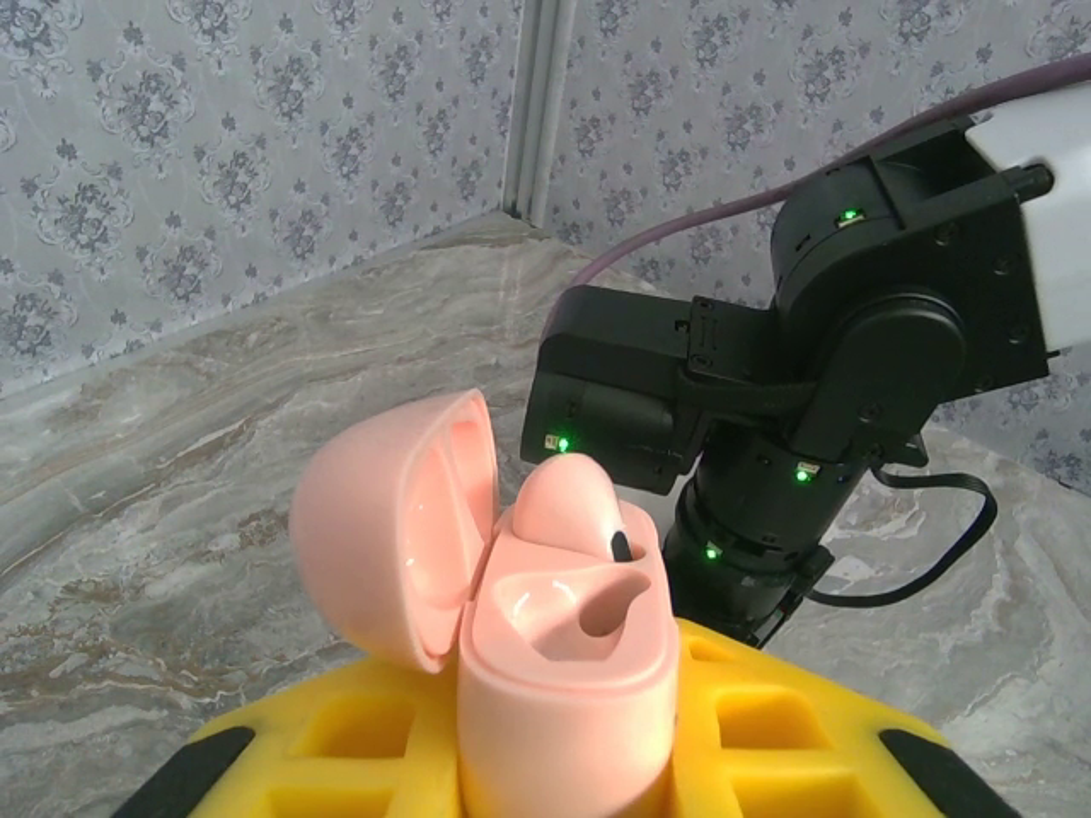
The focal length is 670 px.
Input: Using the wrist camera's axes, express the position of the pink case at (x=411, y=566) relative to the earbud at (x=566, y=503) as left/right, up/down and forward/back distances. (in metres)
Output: 0.015 m to the left, 0.004 m down, 0.013 m back
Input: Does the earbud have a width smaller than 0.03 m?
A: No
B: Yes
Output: B: Yes
